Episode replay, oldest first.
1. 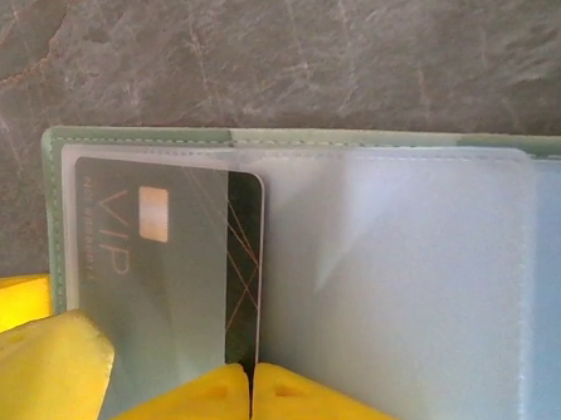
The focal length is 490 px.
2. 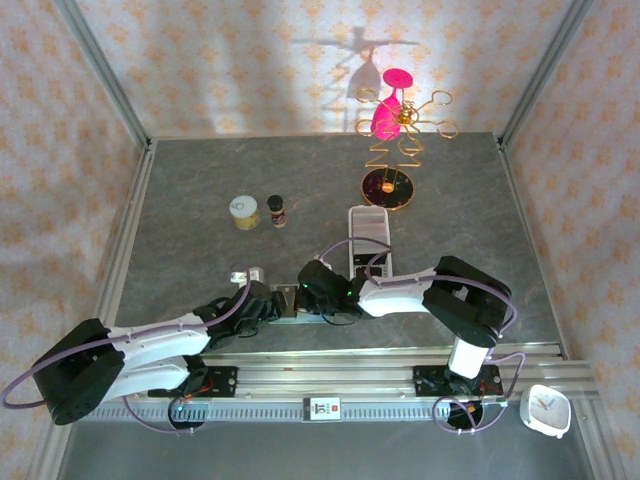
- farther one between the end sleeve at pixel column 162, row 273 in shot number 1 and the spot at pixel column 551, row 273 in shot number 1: the end sleeve at pixel column 162, row 273 in shot number 1
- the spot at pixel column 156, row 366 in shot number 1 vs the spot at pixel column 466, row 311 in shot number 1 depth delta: 35 millimeters
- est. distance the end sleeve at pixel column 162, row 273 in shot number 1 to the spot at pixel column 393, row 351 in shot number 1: 51 millimeters
